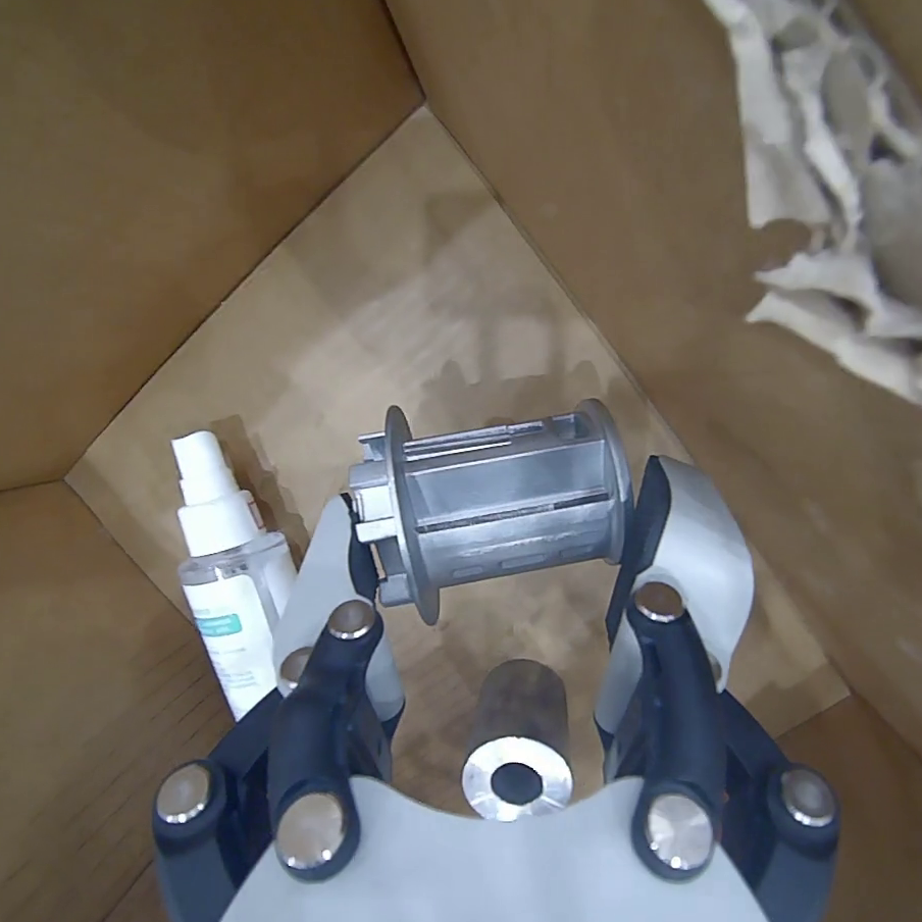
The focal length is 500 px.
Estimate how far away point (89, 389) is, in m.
0.177
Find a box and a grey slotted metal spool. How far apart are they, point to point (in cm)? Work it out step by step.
Box: at (137, 137), depth ≈ 10.8 cm
Grey slotted metal spool: at (499, 512), depth ≈ 11.0 cm
Gap across the image ≈ 12.1 cm
Depth gap = 11.0 - 10.8 = 0.2 cm
Total distance = √(gap across the image² + depth gap²) = √(12.1² + 0.2²) = 12.1 cm
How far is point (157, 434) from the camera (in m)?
0.206
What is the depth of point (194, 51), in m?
0.100
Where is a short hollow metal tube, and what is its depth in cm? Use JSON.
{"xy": [524, 727], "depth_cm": 16.9}
